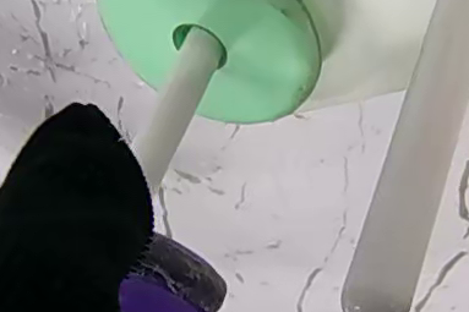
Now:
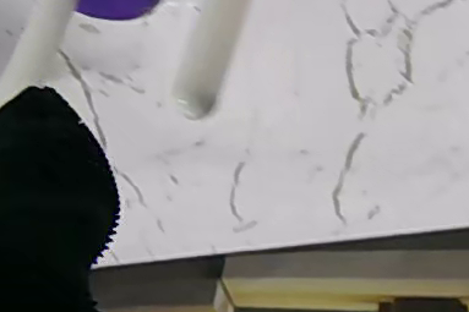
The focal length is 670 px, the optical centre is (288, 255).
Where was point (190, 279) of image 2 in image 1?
out of view
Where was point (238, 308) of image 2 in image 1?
out of view
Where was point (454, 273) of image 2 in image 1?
out of view
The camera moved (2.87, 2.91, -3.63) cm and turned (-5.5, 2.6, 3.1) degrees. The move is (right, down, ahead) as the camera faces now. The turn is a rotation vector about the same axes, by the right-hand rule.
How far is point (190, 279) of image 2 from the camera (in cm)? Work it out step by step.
Same point in image 1: out of view, so can't triangulate
Depth ≈ 92.5 cm
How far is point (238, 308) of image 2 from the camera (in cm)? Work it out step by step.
Same point in image 1: out of view, so can't triangulate
Depth ≈ 88.8 cm
